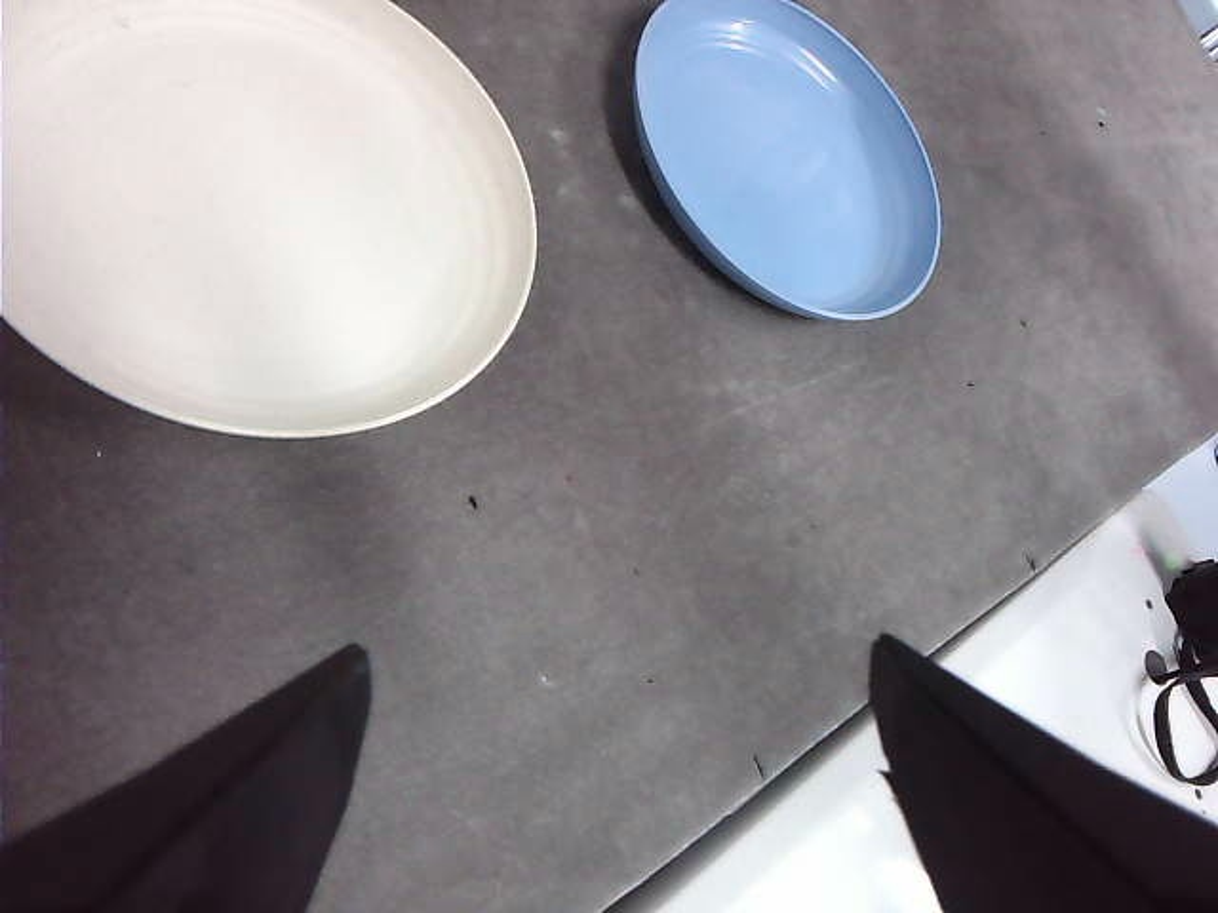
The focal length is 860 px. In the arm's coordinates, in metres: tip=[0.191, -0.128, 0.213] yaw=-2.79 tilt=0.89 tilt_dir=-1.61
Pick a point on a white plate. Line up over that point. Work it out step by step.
White plate: pixel (273, 223)
Spot straight below the gripper: (369, 783)
Gap right in the picture ≈ -0.063 m
Gap up in the picture ≈ 0.195 m
Picture right, in the arm's axes = (cos(yaw), sin(yaw)) = (cos(-2.79), sin(-2.79)) = (-0.939, -0.344)
Picture up, in the arm's axes = (-sin(yaw), cos(yaw)) = (0.344, -0.939)
Move = gap right × picture right + gap up × picture up = -0.063 × (-0.939, -0.344) + 0.195 × (0.344, -0.939) = (0.126, -0.161) m
Goal = tip + move = (0.191, -0.128) + (0.126, -0.161) = (0.317, -0.289) m
Length of the move = √(0.126² + (-0.161)²) = 0.204 m
Lined up to begin with (within 0.02 m)? 0.204 ≥ 0.02, so no
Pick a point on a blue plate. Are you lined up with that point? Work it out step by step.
Blue plate: pixel (788, 162)
Spot straight below the gripper: (369, 783)
Gap right in the picture ≈ 0.185 m
Gap up in the picture ≈ 0.328 m
Picture right, in the arm's axes = (cos(yaw), sin(yaw)) = (cos(-2.79), sin(-2.79)) = (-0.939, -0.344)
Picture up, in the arm's axes = (-sin(yaw), cos(yaw)) = (0.344, -0.939)
Move = gap right × picture right + gap up × picture up = 0.185 × (-0.939, -0.344) + 0.328 × (0.344, -0.939) = (-0.061, -0.372) m
Goal = tip + move = (0.191, -0.128) + (-0.061, -0.372) = (0.130, -0.500) m
Length of the move = √((-0.061)² + (-0.372)²) = 0.377 m
Lined up (within 0.02 m)? 0.377 ≥ 0.02, so no
